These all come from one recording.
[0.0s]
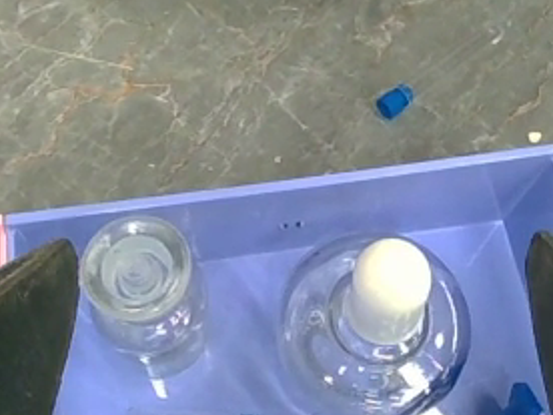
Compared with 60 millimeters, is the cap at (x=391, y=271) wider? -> No.
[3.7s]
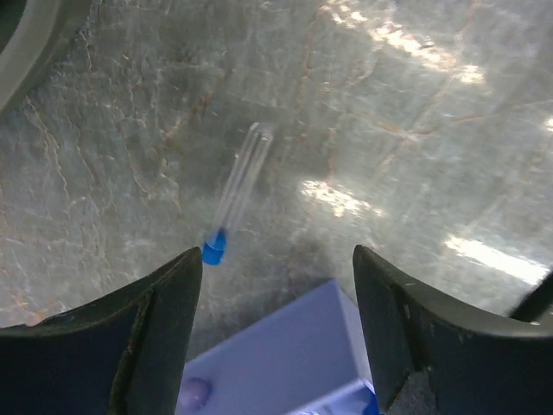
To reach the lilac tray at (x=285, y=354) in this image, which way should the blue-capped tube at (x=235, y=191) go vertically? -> Down.
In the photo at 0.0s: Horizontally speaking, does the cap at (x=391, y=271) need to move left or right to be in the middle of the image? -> Left.
